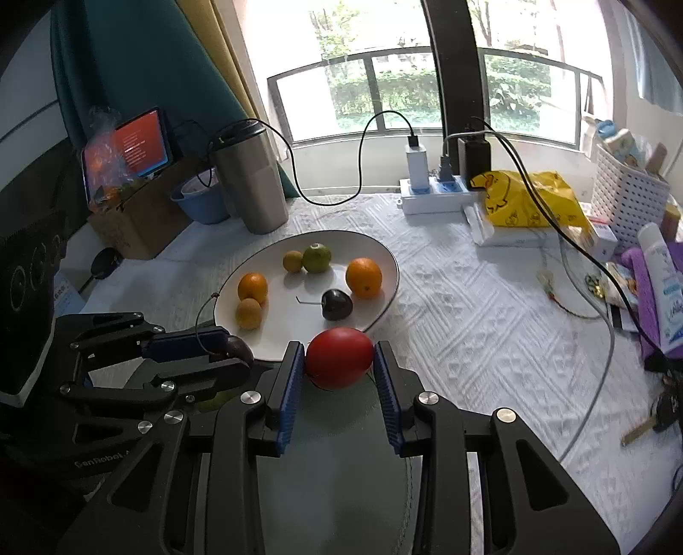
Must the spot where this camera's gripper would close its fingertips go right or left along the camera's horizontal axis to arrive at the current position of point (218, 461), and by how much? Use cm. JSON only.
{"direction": "left", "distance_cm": 3.1}

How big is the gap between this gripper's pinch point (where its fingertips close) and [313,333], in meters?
0.096

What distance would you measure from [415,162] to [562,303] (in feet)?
0.832

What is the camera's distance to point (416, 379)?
90mm

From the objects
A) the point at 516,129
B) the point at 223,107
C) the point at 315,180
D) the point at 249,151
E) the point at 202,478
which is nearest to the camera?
the point at 202,478

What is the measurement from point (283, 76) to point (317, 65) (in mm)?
277

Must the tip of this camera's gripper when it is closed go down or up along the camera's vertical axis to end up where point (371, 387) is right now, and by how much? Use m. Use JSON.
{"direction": "down", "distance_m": 0.042}

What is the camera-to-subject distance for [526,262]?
229 mm

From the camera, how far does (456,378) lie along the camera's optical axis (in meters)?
0.169

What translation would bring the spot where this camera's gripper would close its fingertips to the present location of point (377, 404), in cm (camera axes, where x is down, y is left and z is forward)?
(5.1, -2.7, 3.9)

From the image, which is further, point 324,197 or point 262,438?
point 324,197

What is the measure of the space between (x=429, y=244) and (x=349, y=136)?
5.856ft

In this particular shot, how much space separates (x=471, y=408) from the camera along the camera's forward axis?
5.82 inches

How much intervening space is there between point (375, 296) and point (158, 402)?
0.614 ft

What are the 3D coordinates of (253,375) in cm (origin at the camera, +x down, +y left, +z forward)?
(8.3, 7.2, 20.6)

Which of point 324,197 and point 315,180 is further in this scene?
point 315,180

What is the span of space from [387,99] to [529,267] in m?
1.797

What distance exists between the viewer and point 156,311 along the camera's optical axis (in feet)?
1.006

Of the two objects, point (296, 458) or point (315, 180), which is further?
point (315, 180)

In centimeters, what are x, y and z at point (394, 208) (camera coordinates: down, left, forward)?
(-10.4, -8.3, 37.0)

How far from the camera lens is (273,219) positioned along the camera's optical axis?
0.387 m

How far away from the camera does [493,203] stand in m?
0.251

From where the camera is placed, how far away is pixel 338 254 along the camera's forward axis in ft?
0.958

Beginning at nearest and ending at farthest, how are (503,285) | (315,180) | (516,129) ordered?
(503,285)
(516,129)
(315,180)

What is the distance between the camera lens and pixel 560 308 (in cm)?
17.6

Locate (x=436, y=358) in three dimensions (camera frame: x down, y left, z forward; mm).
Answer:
(61, -76, 185)

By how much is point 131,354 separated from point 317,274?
199 millimetres
